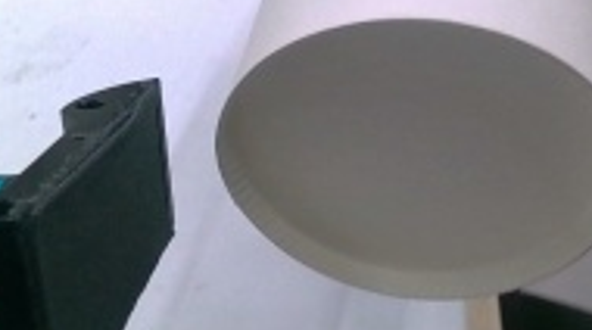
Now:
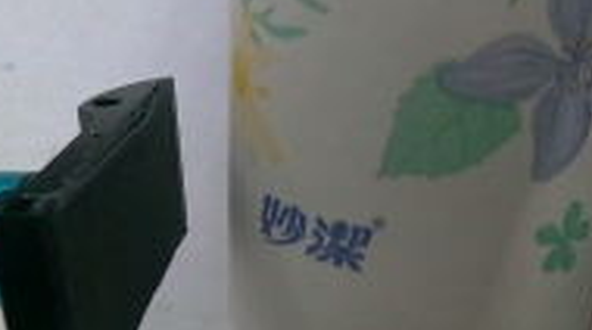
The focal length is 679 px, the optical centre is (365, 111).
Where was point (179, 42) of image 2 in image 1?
hidden
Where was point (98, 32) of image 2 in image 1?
hidden
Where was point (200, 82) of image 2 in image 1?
hidden
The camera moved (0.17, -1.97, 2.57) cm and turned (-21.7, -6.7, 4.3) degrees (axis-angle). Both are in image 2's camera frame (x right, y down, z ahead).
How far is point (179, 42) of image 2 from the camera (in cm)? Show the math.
In image 1: hidden, so can't triangulate
Depth by eye ≈ 24.2 cm
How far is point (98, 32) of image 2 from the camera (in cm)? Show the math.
In image 1: hidden, so can't triangulate
Depth by eye ≈ 24.4 cm
